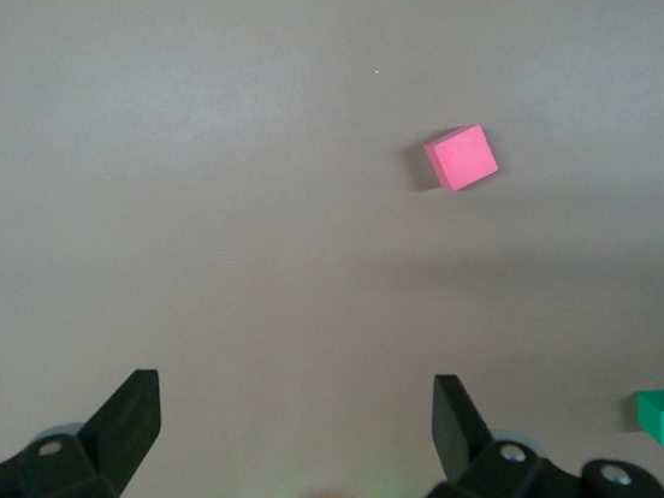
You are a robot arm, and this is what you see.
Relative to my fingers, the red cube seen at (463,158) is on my right.
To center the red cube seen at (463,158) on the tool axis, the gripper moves 0.172 meters right and 0.106 meters up.
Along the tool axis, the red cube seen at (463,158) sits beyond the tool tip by 0.396 meters.
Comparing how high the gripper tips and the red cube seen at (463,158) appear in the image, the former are lower.
